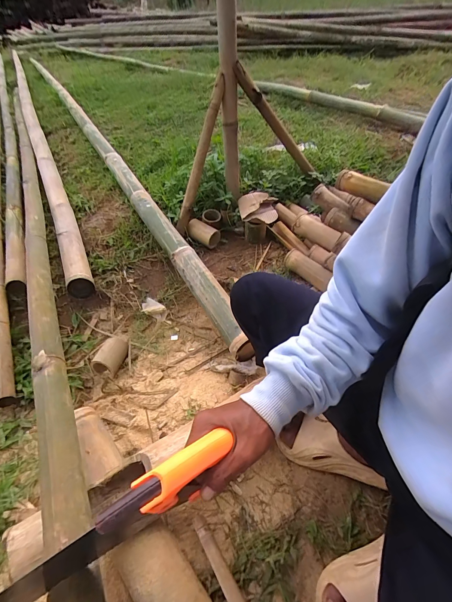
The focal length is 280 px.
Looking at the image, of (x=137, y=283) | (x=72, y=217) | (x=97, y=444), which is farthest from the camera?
(x=72, y=217)

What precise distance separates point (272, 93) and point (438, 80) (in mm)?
1220

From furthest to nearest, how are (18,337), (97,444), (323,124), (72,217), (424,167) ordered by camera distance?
(323,124), (72,217), (18,337), (97,444), (424,167)

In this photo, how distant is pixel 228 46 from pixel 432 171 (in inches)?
32.01

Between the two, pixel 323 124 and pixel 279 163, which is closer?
pixel 279 163

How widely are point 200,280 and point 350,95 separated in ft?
6.16

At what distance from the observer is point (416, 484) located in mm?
289

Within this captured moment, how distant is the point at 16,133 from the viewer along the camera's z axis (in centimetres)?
183.9

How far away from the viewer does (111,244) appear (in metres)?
1.09

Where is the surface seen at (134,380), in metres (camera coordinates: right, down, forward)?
(-0.239, 0.208, 0.741)

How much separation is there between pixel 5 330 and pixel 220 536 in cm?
74.6

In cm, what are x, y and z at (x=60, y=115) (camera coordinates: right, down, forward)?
(-109.2, -122.8, 186.7)

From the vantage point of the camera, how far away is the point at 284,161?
118.9 cm

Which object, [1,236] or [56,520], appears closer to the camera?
[56,520]

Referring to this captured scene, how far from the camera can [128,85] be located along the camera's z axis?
1.94 meters

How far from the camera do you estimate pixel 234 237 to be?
1.14 m

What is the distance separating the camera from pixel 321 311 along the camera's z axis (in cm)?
36.8

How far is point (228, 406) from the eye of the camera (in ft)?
1.07

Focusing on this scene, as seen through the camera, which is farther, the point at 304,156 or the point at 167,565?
the point at 304,156

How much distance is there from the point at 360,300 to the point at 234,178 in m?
0.92

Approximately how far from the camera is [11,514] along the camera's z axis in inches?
20.39

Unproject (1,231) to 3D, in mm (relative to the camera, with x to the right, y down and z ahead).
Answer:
(-889, -276, 1121)

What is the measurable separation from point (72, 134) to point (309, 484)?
202.5cm
